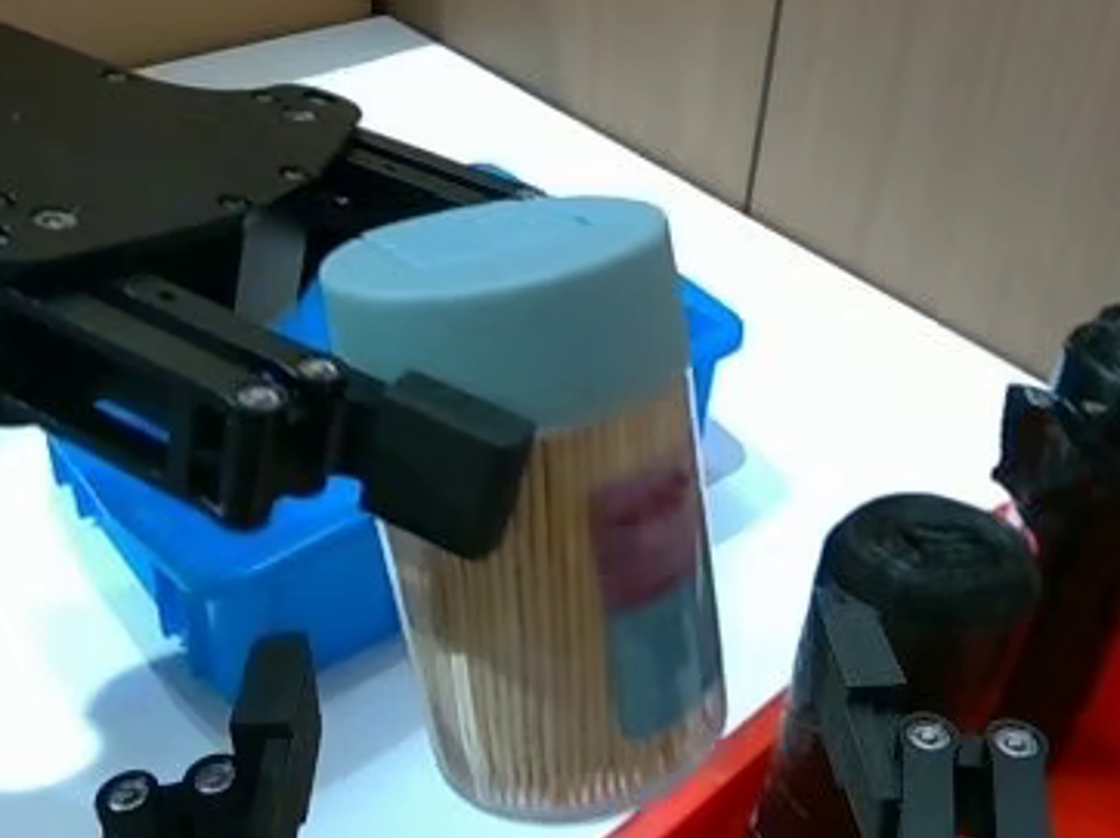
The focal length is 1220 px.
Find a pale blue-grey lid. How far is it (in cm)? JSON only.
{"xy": [536, 301], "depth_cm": 15.0}
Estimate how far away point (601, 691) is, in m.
0.165
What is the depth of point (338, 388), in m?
0.150
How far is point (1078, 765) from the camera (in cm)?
39.2
